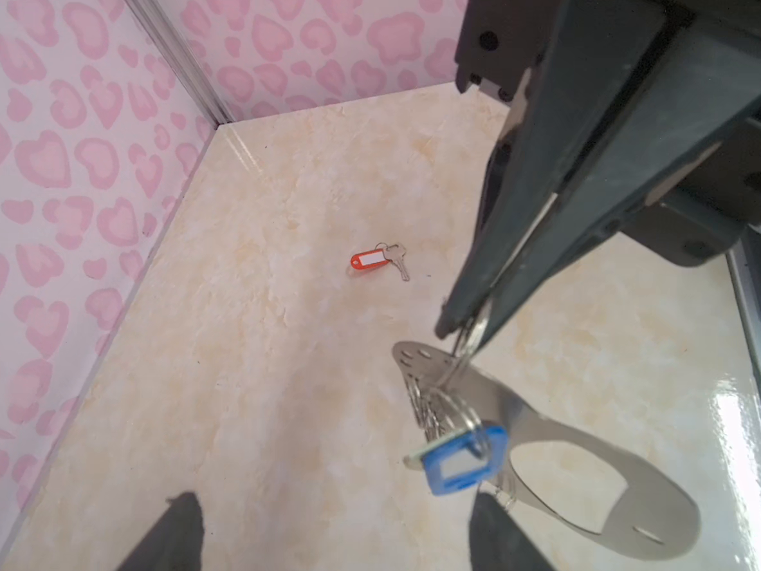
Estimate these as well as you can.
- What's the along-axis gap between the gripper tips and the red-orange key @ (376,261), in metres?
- 0.40 m
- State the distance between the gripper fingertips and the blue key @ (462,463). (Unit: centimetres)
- 4 cm
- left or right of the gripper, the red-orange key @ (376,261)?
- right
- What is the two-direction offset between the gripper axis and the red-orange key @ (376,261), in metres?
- 0.06 m right, then 0.13 m down
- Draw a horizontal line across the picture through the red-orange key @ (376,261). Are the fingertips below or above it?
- below
